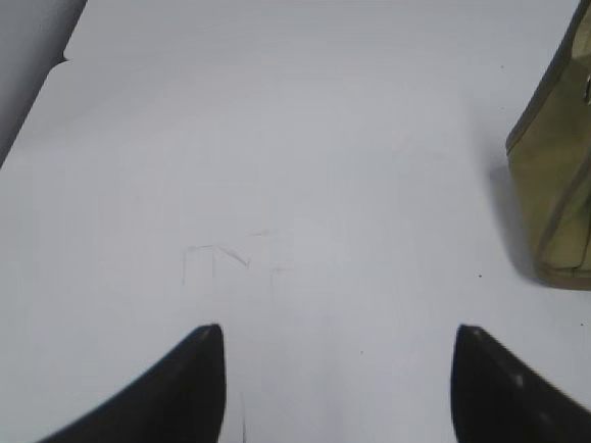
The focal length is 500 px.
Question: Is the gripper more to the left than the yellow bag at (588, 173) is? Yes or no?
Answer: Yes.

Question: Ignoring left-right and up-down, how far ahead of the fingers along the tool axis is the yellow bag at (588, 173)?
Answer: 23.2 centimeters.

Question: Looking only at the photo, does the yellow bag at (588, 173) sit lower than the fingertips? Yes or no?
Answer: No.

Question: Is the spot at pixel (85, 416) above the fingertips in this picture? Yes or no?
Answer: No.

